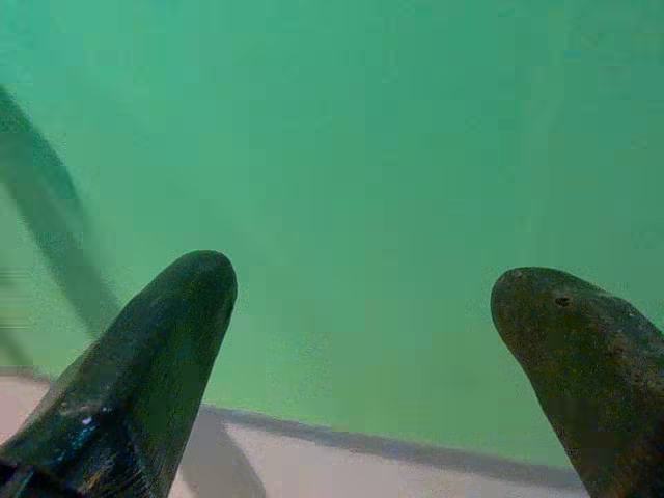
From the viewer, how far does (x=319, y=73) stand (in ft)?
0.439

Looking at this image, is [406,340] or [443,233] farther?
[406,340]

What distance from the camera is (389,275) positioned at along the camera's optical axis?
0.170m

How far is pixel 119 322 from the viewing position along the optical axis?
0.067 m

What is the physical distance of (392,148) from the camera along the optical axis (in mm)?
142

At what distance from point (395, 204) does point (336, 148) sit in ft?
0.097

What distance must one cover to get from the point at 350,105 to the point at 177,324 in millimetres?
96

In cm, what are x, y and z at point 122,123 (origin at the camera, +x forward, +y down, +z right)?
(16.0, -4.6, -7.9)

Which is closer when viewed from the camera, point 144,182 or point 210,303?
point 210,303

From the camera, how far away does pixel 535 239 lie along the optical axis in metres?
0.147

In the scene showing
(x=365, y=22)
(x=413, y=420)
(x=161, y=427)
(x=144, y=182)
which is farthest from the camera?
(x=413, y=420)

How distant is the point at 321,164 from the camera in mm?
151

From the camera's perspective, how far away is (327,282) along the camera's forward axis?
18.0 centimetres

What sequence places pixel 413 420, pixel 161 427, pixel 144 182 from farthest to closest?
pixel 413 420 → pixel 144 182 → pixel 161 427

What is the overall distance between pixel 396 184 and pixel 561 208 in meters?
0.055

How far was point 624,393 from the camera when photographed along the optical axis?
2.45 inches

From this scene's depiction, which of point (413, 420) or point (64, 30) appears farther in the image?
point (413, 420)

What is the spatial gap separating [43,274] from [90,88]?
0.121m

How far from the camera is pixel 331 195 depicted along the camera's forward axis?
0.157m

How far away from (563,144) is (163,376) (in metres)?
0.127

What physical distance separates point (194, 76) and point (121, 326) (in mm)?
105

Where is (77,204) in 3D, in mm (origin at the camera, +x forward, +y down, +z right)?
(190, -19, -115)

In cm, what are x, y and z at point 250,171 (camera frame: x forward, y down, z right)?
(15.9, -2.8, -3.0)
